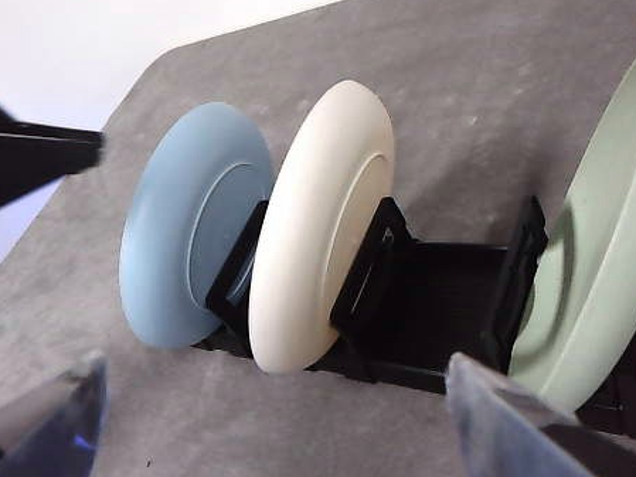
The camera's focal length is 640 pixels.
camera to the blue plate located at (207,173) distance pls
Report lengths in cm.
45.2 cm
wondering how long the blue plate located at (207,173) is
Report lengths in cm.
18.4 cm
